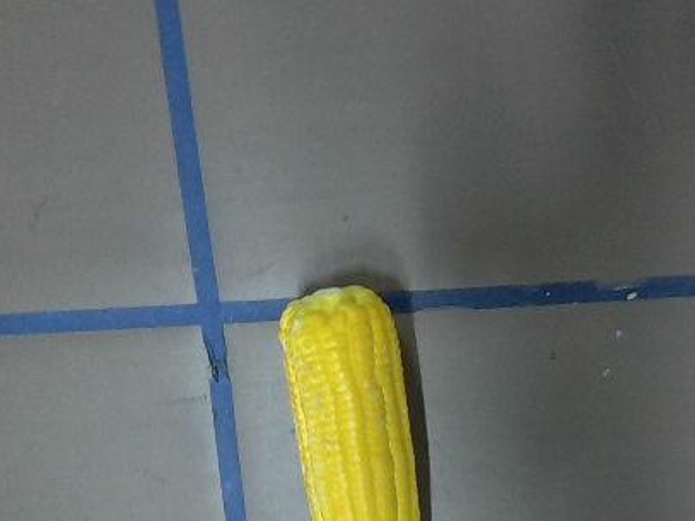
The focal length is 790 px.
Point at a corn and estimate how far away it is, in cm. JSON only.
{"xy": [354, 477], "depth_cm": 33.5}
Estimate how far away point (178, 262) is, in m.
0.359
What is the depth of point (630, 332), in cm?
36.6
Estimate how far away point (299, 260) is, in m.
0.359
